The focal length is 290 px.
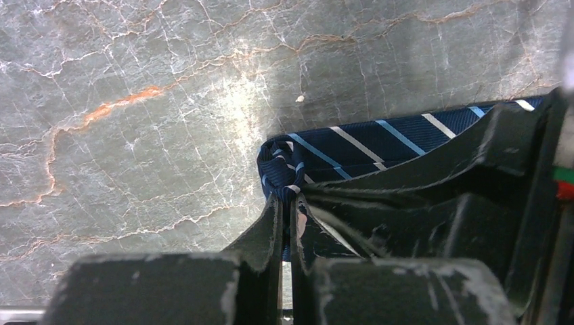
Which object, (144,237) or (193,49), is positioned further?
(144,237)

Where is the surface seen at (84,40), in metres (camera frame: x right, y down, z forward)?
(-0.113, -0.067, 0.158)

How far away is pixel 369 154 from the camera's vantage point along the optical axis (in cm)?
16.4

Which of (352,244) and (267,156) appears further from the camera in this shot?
(267,156)

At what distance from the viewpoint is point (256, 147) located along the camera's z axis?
0.18 m

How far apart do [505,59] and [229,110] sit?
0.505 ft

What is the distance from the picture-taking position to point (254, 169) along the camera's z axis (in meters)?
0.18

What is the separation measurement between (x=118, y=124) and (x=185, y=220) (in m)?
0.07

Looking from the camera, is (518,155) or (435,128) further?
(435,128)

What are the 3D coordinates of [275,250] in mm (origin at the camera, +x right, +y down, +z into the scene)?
(-4, 24, 80)

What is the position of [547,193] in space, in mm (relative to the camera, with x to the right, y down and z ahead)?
(58, 7, 66)

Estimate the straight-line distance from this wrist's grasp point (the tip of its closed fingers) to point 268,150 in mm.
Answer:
28

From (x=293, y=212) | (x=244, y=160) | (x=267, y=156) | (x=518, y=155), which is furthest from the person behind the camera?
(x=244, y=160)

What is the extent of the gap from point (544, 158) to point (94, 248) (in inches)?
9.94

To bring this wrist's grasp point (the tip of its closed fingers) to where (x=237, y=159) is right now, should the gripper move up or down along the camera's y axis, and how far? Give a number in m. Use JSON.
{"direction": "up", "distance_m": 0.021}

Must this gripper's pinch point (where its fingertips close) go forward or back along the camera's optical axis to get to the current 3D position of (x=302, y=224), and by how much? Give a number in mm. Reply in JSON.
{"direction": "back", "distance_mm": 50}

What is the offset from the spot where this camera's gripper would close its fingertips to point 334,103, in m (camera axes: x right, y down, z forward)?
(0.026, -0.053, 0.017)

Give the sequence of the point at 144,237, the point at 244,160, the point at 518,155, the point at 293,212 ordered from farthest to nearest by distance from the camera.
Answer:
the point at 144,237 > the point at 244,160 > the point at 293,212 > the point at 518,155

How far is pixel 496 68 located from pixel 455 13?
0.04 meters

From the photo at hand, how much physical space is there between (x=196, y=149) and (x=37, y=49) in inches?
3.94

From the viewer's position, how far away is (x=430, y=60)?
0.16m

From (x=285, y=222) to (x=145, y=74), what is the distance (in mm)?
121

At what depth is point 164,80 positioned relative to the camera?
16.4 centimetres

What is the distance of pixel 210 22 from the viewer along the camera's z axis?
0.502 feet

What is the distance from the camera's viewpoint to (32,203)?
195 millimetres

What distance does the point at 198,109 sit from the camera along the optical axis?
17.0cm

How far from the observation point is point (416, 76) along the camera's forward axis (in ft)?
0.53
